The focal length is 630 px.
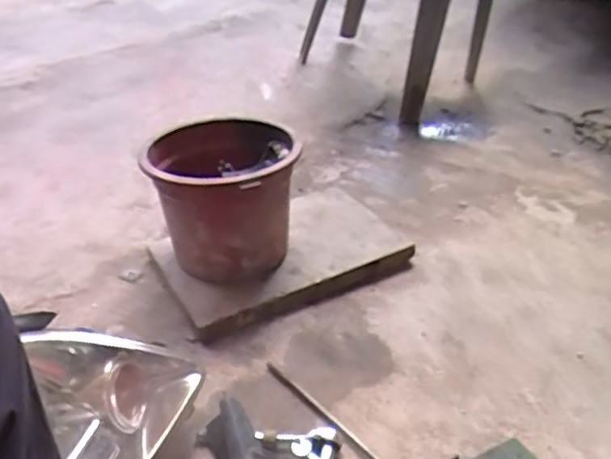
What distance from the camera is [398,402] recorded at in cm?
88.7

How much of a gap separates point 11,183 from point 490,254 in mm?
978

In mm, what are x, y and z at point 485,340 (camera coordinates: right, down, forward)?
(284, 176, 999)

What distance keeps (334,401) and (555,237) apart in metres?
0.650

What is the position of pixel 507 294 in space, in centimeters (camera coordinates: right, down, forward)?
(35.4, 11.4, 110.6)

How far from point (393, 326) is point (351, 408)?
18.0 centimetres

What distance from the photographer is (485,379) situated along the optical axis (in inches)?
36.76

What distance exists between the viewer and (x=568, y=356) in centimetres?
97.1

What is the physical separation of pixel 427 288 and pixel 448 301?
0.170 feet

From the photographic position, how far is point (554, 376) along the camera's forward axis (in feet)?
3.070

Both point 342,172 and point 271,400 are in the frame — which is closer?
point 271,400

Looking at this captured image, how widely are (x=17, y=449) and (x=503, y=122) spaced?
5.491 ft

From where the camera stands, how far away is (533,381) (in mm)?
928

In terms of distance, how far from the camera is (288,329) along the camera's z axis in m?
1.019

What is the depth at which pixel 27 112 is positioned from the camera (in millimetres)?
1461

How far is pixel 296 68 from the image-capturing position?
200.4 centimetres

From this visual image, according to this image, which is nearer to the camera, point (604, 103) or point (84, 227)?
point (84, 227)

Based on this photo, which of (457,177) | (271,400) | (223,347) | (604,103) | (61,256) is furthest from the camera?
(604,103)

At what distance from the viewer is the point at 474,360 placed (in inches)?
37.65

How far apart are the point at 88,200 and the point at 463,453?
860 millimetres

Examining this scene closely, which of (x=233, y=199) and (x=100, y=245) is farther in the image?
(x=100, y=245)

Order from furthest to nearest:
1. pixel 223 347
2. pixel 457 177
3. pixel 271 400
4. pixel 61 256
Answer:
pixel 457 177 → pixel 61 256 → pixel 223 347 → pixel 271 400

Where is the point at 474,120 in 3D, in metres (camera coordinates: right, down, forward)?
(0.501, -0.323, 1.880)
